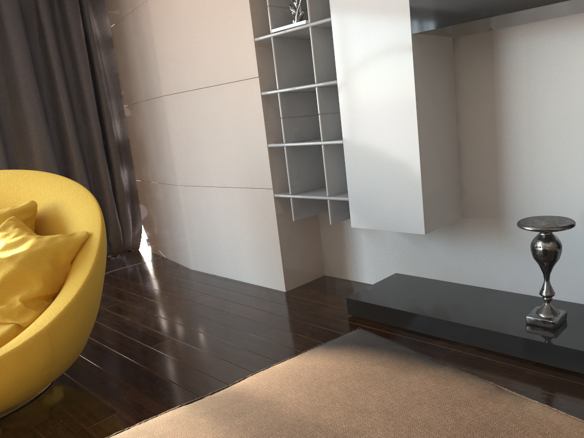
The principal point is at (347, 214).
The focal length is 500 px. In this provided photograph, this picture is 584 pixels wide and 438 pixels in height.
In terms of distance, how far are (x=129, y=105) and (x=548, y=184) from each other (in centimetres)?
371

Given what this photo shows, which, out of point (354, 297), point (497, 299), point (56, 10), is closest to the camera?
point (497, 299)

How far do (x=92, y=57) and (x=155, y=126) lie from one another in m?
0.96

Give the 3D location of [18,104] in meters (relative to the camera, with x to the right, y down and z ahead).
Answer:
(-2.61, -0.87, 3.98)

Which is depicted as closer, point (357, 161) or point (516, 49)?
point (516, 49)

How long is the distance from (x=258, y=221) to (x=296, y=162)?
1.76 ft

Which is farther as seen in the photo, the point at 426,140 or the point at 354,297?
the point at 354,297

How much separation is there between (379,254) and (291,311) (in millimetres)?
680

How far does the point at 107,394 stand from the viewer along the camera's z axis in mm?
2238

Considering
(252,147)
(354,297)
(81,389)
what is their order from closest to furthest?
(81,389), (354,297), (252,147)

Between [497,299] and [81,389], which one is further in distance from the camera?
[497,299]

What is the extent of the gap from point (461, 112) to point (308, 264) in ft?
4.94

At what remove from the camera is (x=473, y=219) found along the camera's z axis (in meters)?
2.75

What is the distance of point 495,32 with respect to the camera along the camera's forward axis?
2454 millimetres

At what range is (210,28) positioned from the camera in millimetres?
3298

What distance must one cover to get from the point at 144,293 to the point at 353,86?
2.18 metres

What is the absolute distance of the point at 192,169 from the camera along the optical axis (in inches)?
149

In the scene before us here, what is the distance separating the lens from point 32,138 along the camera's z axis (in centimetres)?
404

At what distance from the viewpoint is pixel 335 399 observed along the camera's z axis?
1234 millimetres

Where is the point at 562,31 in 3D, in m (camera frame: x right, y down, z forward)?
(0.97, -0.82, 2.25)

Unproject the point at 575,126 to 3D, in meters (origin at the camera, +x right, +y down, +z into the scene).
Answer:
(1.05, -0.40, 2.30)

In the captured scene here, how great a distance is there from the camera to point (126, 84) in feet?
14.7

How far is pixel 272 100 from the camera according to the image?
3178 millimetres
